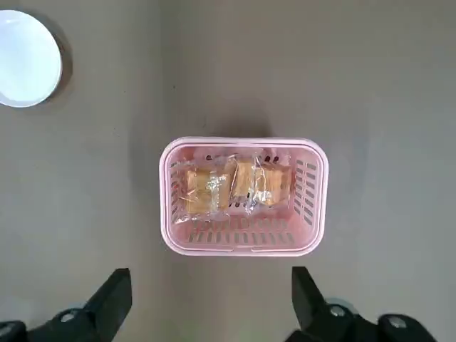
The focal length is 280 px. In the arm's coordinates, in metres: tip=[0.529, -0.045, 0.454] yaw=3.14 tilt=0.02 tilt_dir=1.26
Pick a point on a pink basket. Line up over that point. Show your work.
Pink basket: at (290, 231)
Spot straight below the gripper: (225, 177)
Error right in the image ≈ 0.111 m
Error up in the image ≈ -0.095 m
Image right, in the arm's axes = (cos(yaw), sin(yaw)) = (cos(3.14), sin(3.14)) = (-1.000, 0.002)
Image up, in the arm's axes = (-sin(yaw), cos(yaw)) = (-0.002, -1.000)
Move = error right × image right + error up × image up = 0.111 × (-1.000, 0.002) + (-0.095) × (-0.002, -1.000) = (-0.111, 0.095) m
New position = tip + move = (0.529, -0.045) + (-0.111, 0.095) = (0.418, 0.050) m
Distance to move = √((-0.111)² + 0.095²) = 0.146 m
Lined up to begin with (within 0.02 m)? 0.146 ≥ 0.02, so no
